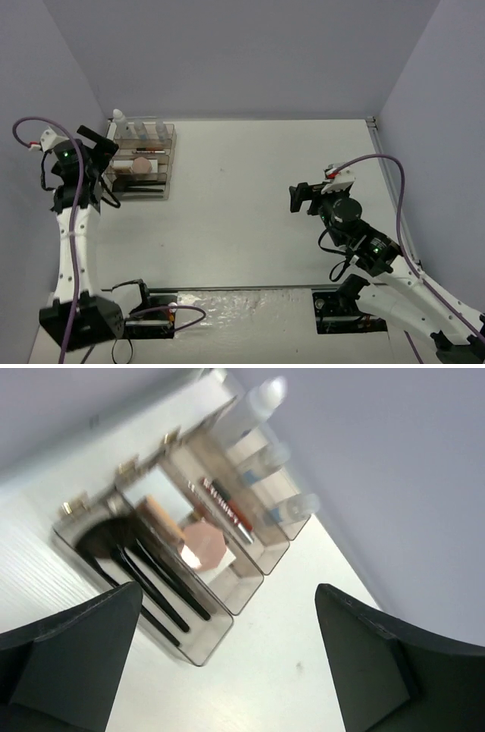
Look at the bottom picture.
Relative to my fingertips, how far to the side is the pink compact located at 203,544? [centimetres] left 4.2 centimetres
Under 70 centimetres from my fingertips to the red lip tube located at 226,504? yes
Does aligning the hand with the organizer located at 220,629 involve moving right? no
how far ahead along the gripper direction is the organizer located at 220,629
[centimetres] 11.4 centimetres
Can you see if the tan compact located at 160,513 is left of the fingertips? yes
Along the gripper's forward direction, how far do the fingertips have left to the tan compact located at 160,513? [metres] 0.170 metres
